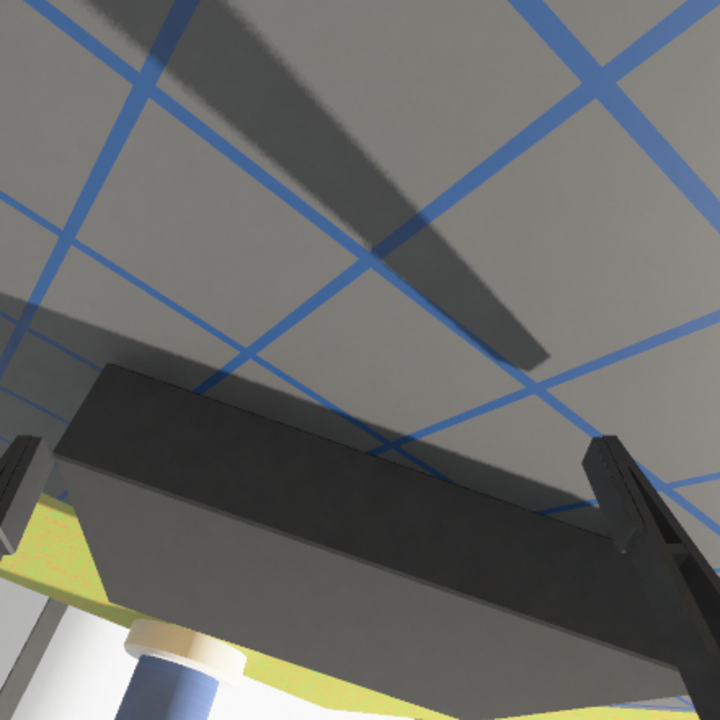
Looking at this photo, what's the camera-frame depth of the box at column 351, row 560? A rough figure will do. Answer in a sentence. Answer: I'd estimate 14 centimetres.
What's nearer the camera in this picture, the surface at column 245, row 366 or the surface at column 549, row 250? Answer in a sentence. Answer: It looks like the surface at column 549, row 250 is nearer.
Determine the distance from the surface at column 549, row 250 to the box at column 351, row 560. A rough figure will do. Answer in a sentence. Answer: It comes to 8 centimetres.
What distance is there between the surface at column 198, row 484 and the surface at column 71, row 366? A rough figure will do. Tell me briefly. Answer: 5 centimetres or so.
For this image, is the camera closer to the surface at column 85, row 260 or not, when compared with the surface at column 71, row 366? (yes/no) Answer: yes
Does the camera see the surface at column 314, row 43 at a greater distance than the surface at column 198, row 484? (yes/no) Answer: no
